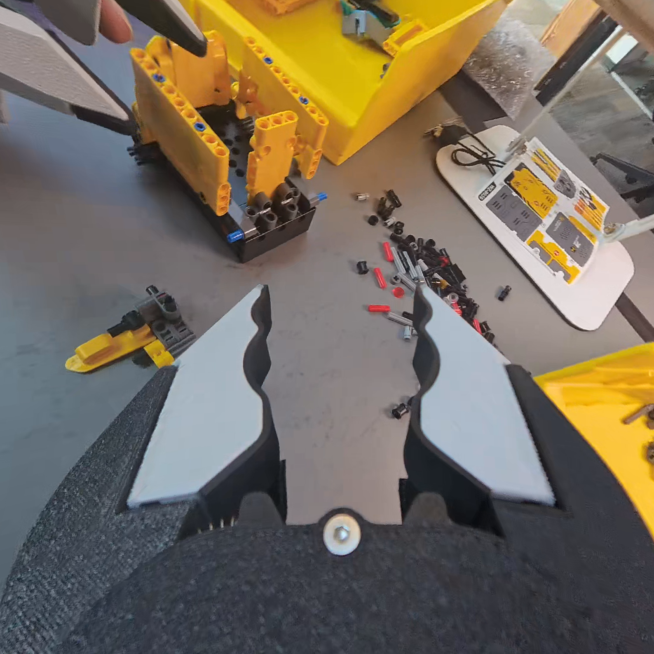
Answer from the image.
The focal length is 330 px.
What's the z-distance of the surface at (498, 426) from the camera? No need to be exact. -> Approx. 3 inches
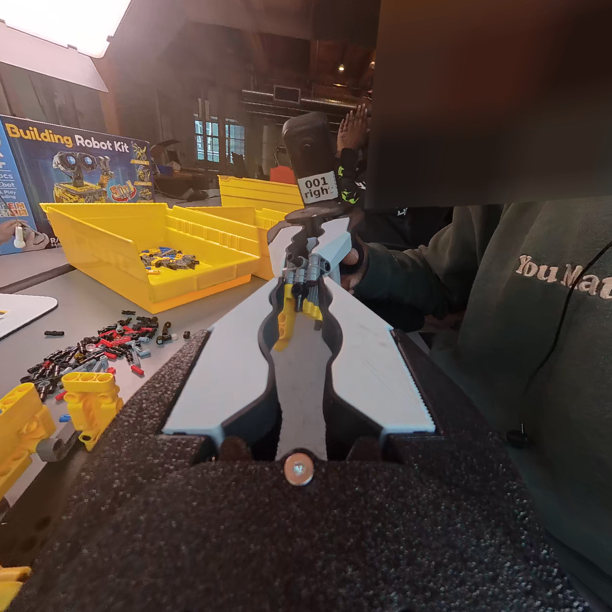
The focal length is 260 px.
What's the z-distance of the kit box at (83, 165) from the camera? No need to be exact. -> Approx. 21 inches
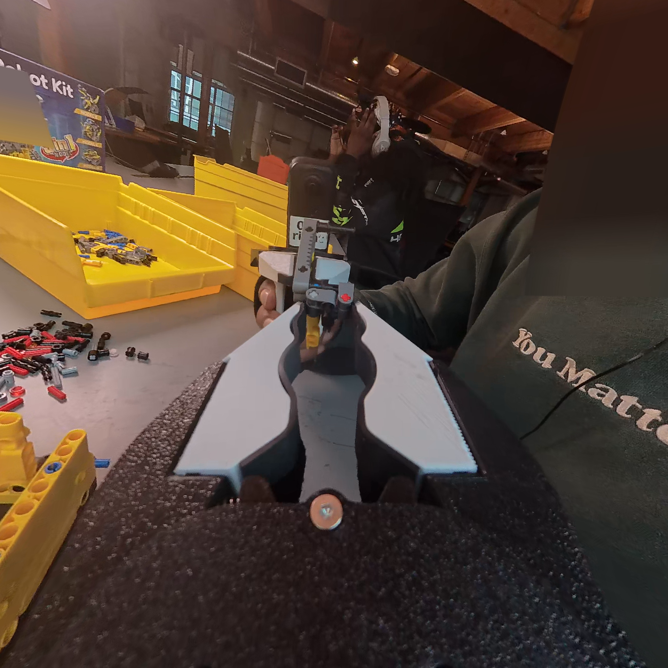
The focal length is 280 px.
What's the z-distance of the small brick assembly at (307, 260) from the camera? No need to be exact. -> Approx. 6 inches
